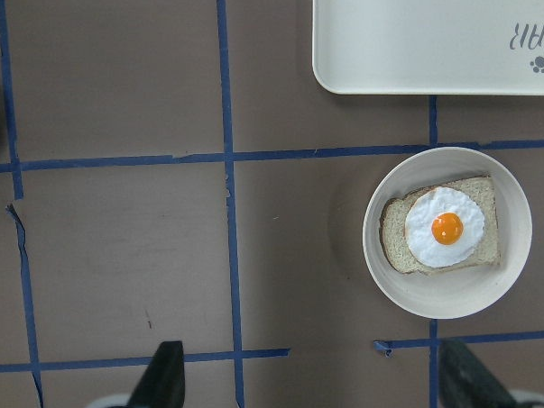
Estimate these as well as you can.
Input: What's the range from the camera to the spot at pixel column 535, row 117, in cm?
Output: 49.3 cm
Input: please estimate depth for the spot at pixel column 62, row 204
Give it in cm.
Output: 48.0 cm
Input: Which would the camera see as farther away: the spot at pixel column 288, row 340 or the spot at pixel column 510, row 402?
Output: the spot at pixel column 288, row 340
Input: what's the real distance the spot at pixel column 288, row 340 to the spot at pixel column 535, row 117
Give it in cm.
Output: 39.8 cm
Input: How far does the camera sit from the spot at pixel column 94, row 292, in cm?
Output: 49.2 cm
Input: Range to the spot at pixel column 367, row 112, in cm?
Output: 48.5 cm
